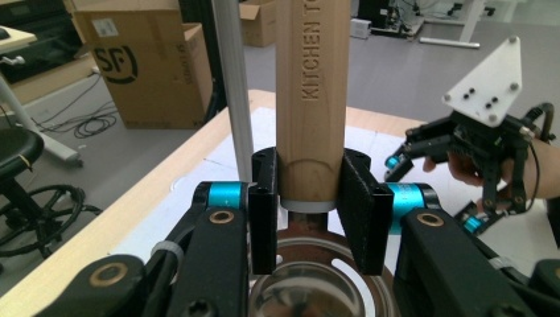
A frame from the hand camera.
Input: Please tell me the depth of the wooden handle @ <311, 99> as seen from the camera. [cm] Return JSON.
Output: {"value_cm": 9}
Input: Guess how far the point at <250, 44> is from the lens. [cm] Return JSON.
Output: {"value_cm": 280}
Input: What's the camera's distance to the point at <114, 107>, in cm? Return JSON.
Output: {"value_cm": 191}
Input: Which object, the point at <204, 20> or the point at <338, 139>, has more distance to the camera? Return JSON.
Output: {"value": "point at <204, 20>"}
